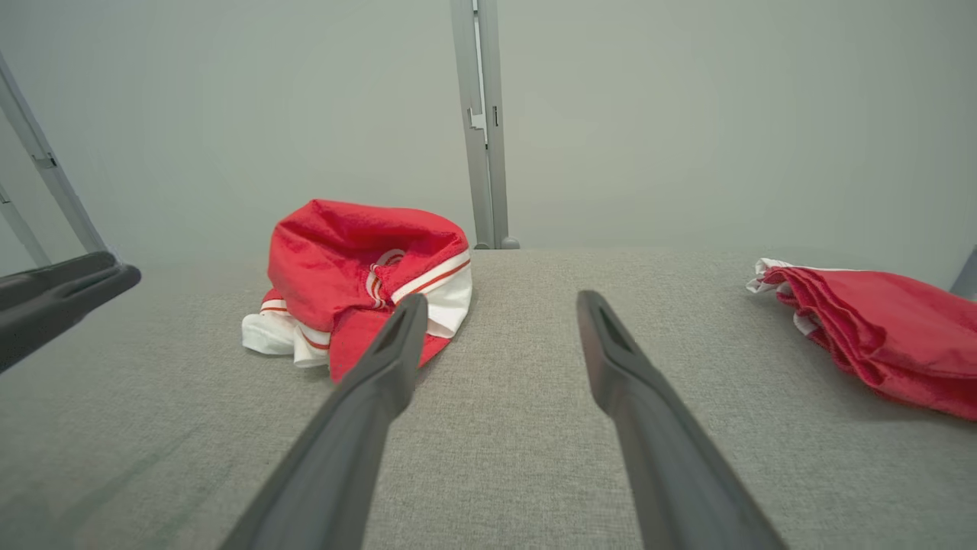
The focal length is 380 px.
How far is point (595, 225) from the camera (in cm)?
76.6
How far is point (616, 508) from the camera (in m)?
0.190
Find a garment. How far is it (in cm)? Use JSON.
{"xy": [359, 268], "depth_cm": 34.1}
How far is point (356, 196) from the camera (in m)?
0.786
